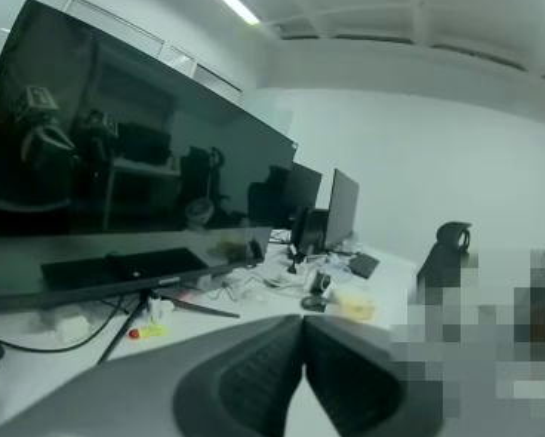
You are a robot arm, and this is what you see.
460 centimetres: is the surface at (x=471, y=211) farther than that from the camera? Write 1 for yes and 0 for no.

0

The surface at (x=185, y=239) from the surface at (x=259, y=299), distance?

Around 32 centimetres.

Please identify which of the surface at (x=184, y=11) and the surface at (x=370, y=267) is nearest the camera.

The surface at (x=370, y=267).

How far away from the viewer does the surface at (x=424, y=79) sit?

Around 216 centimetres.

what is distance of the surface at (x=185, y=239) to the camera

Around 42 centimetres.

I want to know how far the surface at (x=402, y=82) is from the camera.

Around 231 centimetres.

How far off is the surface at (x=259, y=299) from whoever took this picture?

Around 64 centimetres.

